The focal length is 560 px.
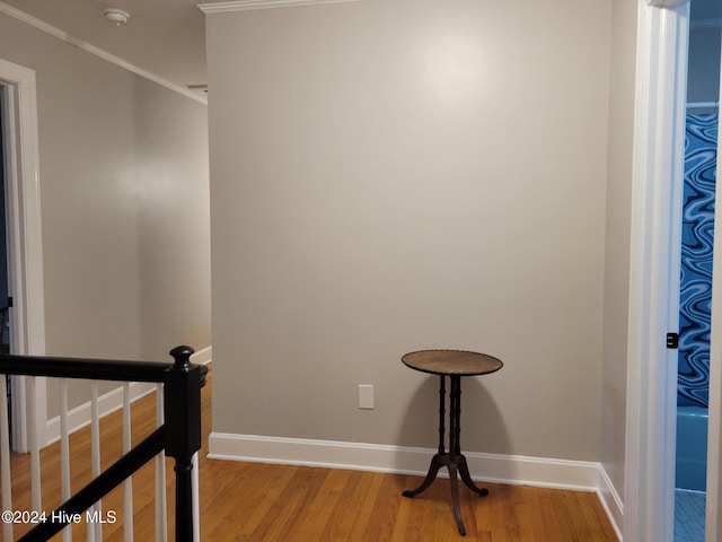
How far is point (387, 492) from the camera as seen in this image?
106 inches

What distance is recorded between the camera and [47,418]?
3395 mm

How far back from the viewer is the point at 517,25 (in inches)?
106

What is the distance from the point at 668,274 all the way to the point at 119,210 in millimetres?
3441

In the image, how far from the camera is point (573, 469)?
9.04ft

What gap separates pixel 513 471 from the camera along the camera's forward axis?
2.82m

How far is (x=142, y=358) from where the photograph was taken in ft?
14.1

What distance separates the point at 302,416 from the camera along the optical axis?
3.05 m

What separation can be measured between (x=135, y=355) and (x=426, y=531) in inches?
107

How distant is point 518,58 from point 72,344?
3113 mm

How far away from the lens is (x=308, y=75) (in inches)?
115

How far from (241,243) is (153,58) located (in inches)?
68.0

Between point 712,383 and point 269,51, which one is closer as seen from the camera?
point 712,383

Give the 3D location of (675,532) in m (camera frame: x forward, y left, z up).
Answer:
(2.39, -1.34, -1.11)

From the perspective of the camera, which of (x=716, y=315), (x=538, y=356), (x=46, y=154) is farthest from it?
(x=46, y=154)

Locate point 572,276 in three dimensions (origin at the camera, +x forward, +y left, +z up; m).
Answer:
(2.72, -1.02, -0.02)

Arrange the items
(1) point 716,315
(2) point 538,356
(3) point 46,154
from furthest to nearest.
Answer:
(3) point 46,154 > (2) point 538,356 > (1) point 716,315

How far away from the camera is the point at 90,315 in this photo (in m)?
3.71

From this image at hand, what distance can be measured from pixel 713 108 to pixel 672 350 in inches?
79.3

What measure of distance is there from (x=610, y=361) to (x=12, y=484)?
297 cm

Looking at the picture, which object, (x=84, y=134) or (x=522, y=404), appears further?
(x=84, y=134)

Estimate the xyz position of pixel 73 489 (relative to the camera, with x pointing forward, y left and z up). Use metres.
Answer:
(2.76, 1.41, -1.07)

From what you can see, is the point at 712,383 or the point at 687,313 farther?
the point at 687,313
